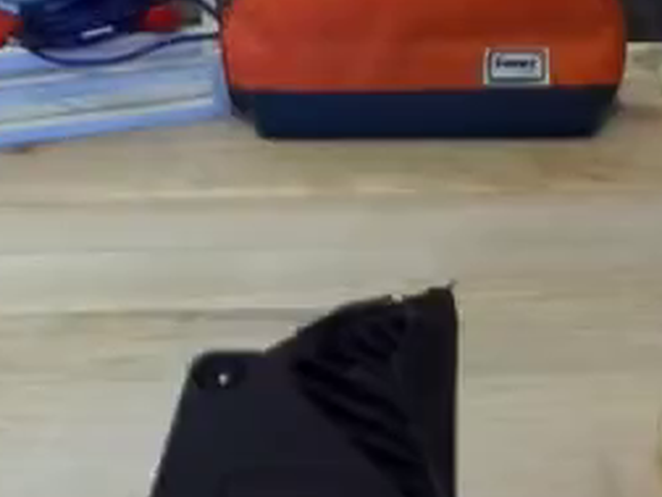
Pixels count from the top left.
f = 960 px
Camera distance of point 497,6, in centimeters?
52.2 centimeters
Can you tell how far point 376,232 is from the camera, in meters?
0.490 meters
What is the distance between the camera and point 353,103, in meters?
0.554 meters
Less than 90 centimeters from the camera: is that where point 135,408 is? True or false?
true
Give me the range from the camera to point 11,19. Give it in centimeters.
63.6 centimeters
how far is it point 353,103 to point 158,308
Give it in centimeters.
17.3 centimeters
